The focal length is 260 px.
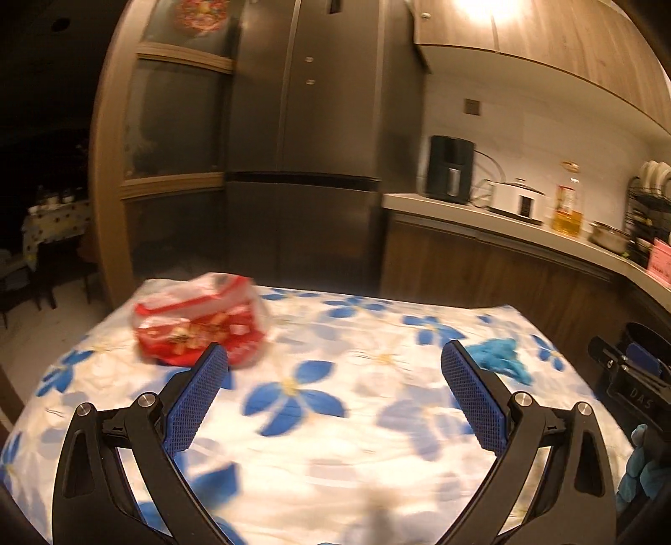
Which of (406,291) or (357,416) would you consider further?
(406,291)

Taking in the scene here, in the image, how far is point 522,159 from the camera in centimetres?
97.0

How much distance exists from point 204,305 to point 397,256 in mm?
766

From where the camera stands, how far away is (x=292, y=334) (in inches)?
12.58

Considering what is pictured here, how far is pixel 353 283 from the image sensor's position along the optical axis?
2.917 ft

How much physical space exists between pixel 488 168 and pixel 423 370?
1245 millimetres

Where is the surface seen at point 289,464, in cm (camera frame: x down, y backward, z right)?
(14.4, -15.5, -3.4)

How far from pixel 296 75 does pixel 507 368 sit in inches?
40.46

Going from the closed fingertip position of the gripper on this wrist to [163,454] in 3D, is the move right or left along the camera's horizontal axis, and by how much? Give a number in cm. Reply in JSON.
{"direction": "left", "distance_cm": 4.2}

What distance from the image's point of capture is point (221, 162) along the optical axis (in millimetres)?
1083

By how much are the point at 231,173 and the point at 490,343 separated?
1.14 meters

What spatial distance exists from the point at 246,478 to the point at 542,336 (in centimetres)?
51.1

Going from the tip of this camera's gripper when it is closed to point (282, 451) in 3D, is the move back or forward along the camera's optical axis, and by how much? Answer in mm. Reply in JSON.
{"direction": "forward", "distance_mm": 35}

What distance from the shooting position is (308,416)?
203mm

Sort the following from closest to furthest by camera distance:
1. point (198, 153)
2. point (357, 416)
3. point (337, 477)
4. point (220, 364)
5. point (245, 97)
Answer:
point (220, 364) → point (337, 477) → point (357, 416) → point (245, 97) → point (198, 153)

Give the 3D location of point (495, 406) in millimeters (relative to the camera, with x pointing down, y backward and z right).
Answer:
(42, -62, 51)

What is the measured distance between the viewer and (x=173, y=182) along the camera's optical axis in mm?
886

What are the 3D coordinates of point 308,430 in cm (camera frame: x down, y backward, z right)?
(13.2, -18.9, -2.2)

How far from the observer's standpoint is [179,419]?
0.202ft

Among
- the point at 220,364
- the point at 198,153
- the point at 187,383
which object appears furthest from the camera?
the point at 198,153

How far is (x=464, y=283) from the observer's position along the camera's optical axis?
819mm

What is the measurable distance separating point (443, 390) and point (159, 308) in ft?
1.05

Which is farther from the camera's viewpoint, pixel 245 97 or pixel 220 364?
pixel 245 97

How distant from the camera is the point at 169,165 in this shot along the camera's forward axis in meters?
0.89

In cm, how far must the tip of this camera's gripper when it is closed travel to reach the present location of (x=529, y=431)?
10.1

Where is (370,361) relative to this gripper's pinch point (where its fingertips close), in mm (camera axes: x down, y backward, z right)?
(65, -152, 42)

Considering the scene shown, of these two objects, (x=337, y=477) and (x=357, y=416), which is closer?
(x=337, y=477)
